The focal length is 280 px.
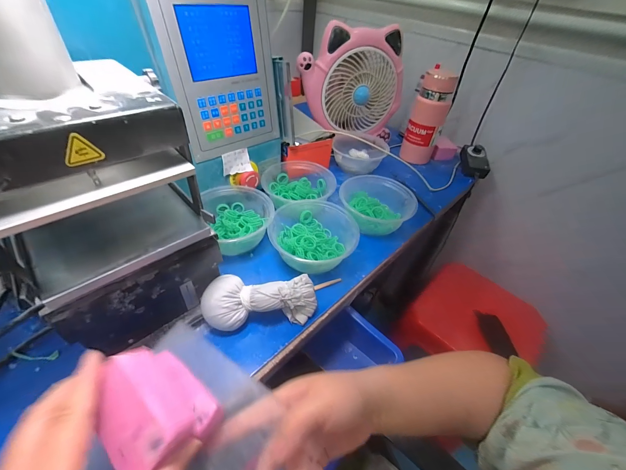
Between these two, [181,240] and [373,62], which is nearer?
[181,240]

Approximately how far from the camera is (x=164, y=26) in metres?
0.330

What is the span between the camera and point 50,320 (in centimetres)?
23.0

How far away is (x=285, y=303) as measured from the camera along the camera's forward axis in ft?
1.124

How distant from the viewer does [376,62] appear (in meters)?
0.606

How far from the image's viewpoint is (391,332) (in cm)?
120.8

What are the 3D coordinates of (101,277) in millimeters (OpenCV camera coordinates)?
(-178, 36, 232)

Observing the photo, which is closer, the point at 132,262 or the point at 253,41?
the point at 132,262

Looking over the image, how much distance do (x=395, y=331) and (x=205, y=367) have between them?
3.588 feet

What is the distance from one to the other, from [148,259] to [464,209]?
89.7 cm

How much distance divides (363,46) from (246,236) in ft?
1.570

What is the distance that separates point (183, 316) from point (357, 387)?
0.757 ft

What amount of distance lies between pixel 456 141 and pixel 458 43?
0.231 metres

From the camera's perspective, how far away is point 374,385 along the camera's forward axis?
0.798ft

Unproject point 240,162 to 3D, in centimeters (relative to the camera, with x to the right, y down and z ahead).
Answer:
(-12.5, -12.6, 47.8)

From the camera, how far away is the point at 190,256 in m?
0.304

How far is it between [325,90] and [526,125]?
462 millimetres

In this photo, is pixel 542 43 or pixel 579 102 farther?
pixel 542 43

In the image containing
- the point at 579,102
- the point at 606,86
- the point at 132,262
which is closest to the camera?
the point at 132,262

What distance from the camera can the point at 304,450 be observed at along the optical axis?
0.724ft

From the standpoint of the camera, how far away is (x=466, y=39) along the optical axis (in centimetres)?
63.5

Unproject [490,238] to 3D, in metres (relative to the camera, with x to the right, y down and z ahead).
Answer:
(0.548, 0.010, 0.852)

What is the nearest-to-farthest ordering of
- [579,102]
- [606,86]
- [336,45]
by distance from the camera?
[606,86] → [579,102] → [336,45]
